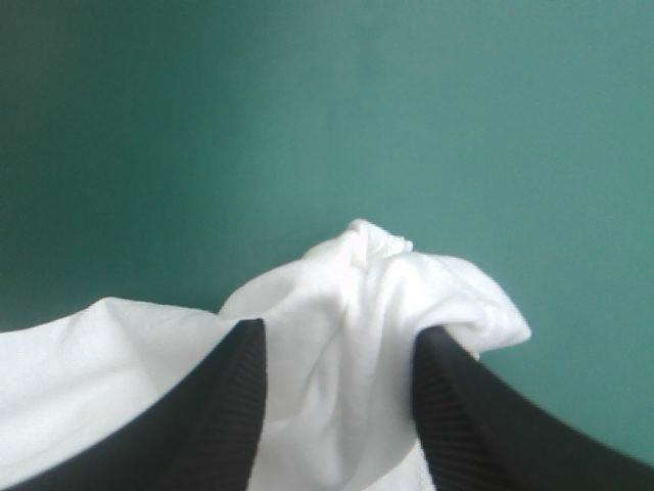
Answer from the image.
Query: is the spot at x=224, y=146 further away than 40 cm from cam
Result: no
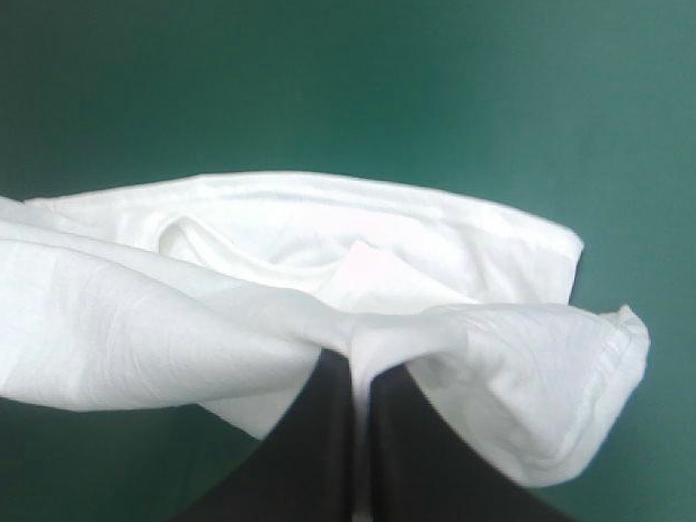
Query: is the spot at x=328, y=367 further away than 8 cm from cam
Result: yes
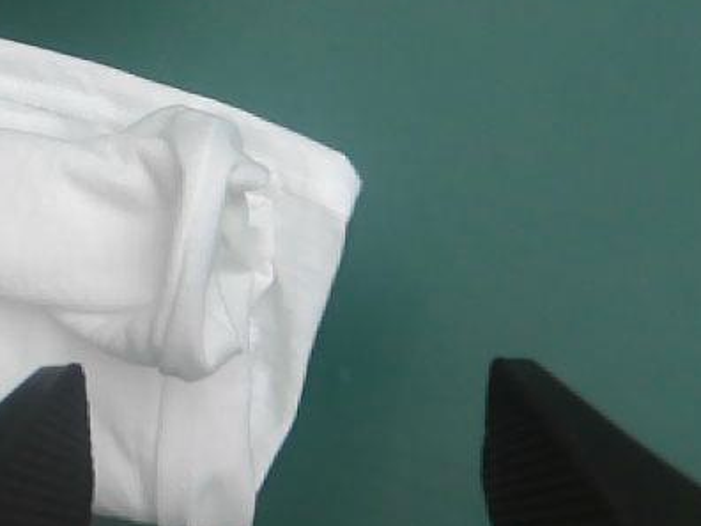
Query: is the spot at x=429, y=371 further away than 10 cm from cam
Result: yes
